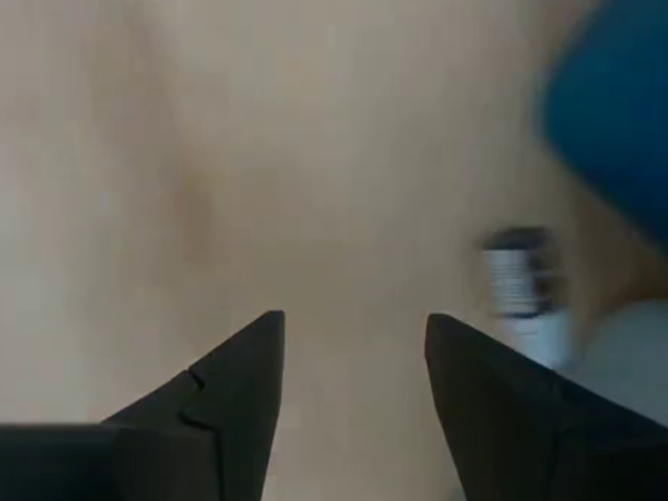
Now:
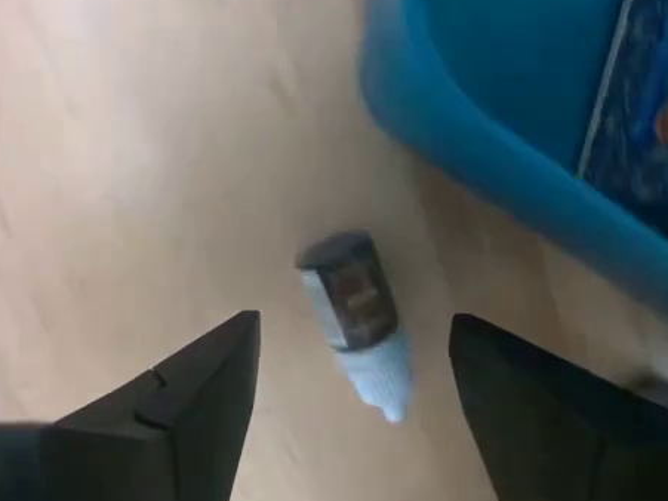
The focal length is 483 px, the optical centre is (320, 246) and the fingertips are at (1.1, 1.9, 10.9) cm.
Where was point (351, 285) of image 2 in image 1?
[539, 263]
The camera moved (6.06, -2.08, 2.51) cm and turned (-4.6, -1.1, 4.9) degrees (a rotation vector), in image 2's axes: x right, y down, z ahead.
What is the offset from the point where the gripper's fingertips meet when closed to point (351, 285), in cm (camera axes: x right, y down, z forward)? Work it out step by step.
Same point in image 1: (539, 263)
Lens distortion: small
With the camera's turn undone = (539, 263) rotated by (4.6, 1.1, -4.9) degrees = (550, 205)
Disparity in x = 550 - 351 = 199 px
Pixels from centre = 550 - 320 = 230 px
Depth = (focal length * move right - pixels from centre * move ahead) / disparity = (483 * 6.06 - 230 * 2.51) / 199 = (2926.98 - 577.3) / 199 = 2349.68 / 199 = 11.8 cm
Right of the camera = (x - centre x) * depth / focal length = (351 - 320) * 11.8 / 483 = 0.8 cm
Down from the camera = (y - centre y) * depth / focal length = (285 - 246) * 11.8 / 483 = 1.0 cm
Offset = (right, down, depth) - fingertips = (0.8, 1.0, 11.8) - (1.1, 1.9, 10.9) = (-0.3, -0.9, 0.9) cm
Would the fingertips close on that exact spot? maybe
